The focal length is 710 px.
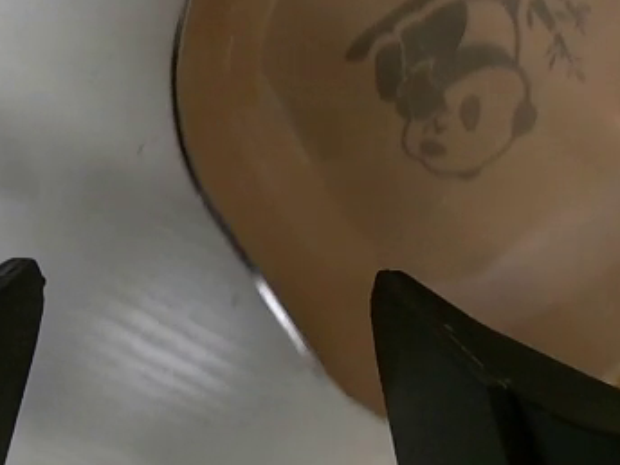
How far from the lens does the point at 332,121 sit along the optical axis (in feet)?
0.56

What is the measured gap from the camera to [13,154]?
0.15 metres

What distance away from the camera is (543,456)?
7.1 centimetres

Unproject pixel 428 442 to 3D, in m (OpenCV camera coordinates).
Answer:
(0.017, 0.032, 0.111)

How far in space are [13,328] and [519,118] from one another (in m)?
0.13

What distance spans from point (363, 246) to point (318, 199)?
0.02 metres

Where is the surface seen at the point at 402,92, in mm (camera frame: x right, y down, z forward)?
(22, -34, 172)

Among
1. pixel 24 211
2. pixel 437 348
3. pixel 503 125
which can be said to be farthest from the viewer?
pixel 503 125

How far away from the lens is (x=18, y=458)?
18.6cm

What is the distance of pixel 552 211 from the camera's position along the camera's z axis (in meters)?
0.20

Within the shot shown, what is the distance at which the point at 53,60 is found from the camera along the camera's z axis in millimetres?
147

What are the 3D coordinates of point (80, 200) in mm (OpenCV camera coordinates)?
(-54, -7, 161)

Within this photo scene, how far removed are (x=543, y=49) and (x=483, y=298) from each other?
0.216ft

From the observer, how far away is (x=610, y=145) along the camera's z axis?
195 millimetres

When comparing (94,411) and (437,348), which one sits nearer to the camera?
(437,348)

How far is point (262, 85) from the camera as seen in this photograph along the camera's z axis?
16.2cm

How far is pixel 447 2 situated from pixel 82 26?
0.274 feet

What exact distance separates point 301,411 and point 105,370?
0.06m

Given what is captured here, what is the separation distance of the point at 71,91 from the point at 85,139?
0.01 metres

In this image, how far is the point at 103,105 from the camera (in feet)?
0.50

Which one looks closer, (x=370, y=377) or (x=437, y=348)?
(x=437, y=348)

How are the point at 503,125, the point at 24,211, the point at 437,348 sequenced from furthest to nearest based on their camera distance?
1. the point at 503,125
2. the point at 24,211
3. the point at 437,348

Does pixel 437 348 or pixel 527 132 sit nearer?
pixel 437 348
